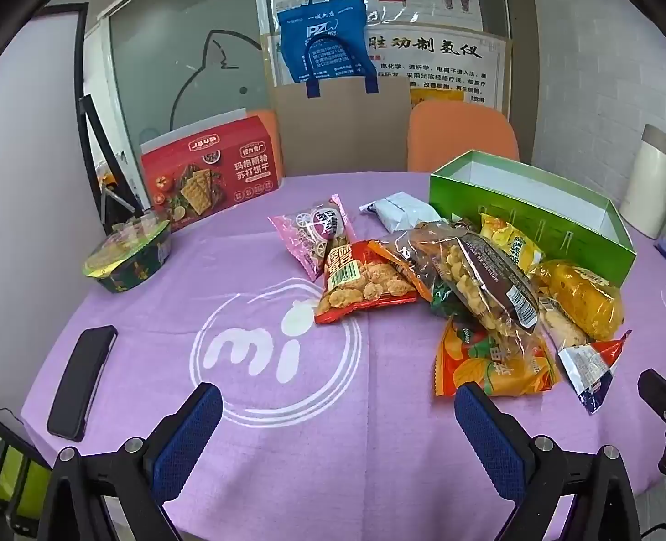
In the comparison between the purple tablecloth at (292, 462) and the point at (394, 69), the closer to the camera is the purple tablecloth at (292, 462).
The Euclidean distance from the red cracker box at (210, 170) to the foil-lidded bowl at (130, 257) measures 20.7 centimeters.
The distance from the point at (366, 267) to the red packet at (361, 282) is 1.3 centimeters.
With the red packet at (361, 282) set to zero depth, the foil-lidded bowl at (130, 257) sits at 6.3 centimeters.
